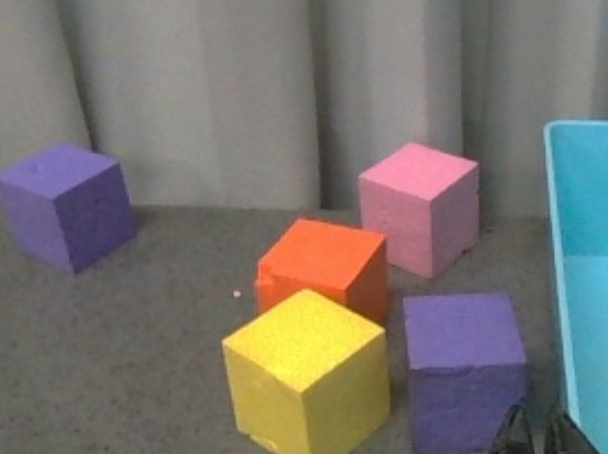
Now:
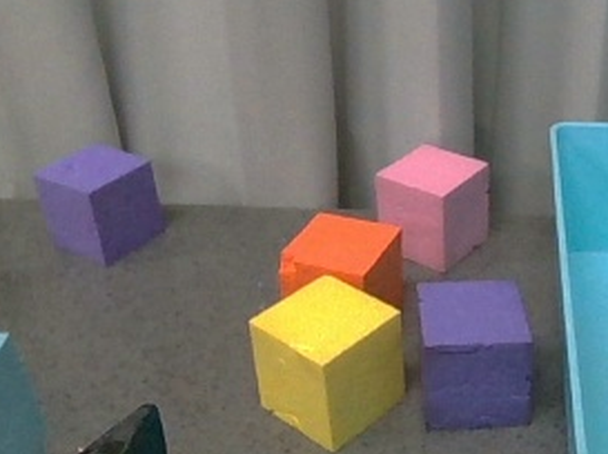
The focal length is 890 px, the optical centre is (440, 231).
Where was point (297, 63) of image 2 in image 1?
[275, 57]
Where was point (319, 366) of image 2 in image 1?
[297, 392]
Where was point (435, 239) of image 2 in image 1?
[422, 244]
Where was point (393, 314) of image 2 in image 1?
[377, 333]
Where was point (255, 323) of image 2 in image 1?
[229, 344]
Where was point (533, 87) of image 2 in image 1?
[524, 81]
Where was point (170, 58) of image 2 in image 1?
[140, 53]
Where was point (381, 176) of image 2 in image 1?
[365, 178]
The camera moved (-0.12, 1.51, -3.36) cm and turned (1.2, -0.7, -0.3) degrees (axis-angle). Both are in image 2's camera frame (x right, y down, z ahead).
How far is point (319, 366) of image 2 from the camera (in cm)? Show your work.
Match in image 1: (297, 392)
Lens distortion: small
Corrected for the turn = (297, 392) rotated by (-1.2, 0.7, 0.3) degrees = (307, 410)
Parallax in y = 410 - 366 = 44 px
Pixels from centre = 410 - 231 = 179 px
Depth = (focal length * move down - pixels from centre * move ahead) / parallax = (890 * 1.51 - 179 * (-3.36)) / 44 = (1343.9 - (-601.44)) / 44 = 1945.34 / 44 = 44.2 cm
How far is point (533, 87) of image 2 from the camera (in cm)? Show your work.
Match in image 1: (524, 81)
Lens distortion: small
Corrected for the turn = (524, 81) rotated by (-1.2, 0.7, 0.3) degrees = (535, 100)
Parallax in y = 100 - 87 = 13 px
Pixels from centre = 100 - 231 = -131 px
Depth = (focal length * move down - pixels from centre * move ahead) / parallax = (890 * 1.51 - (-131) * (-3.36)) / 13 = (1343.9 - 440.16) / 13 = 903.74 / 13 = 69.5 cm
